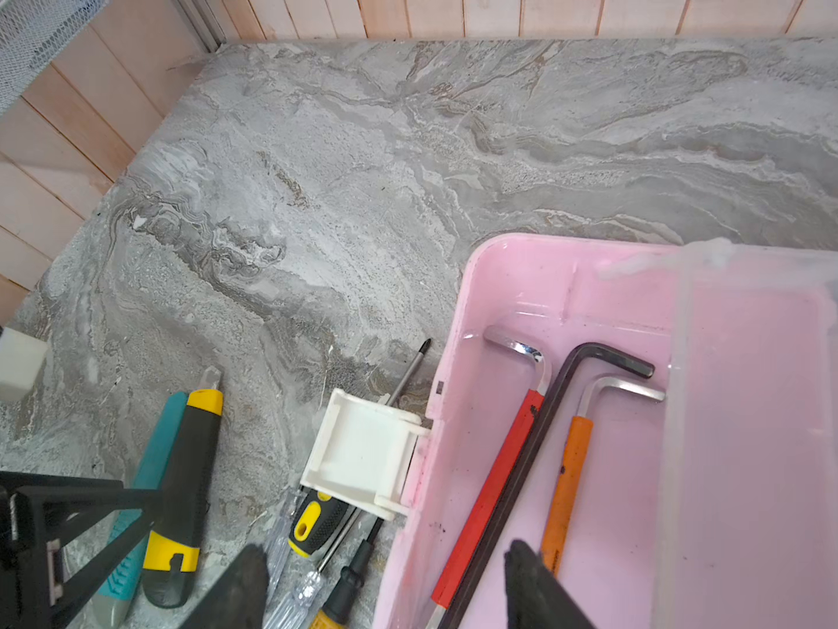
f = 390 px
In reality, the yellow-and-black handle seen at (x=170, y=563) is 0.03 m wide.
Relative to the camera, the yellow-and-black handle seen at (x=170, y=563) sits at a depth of 0.26 m.
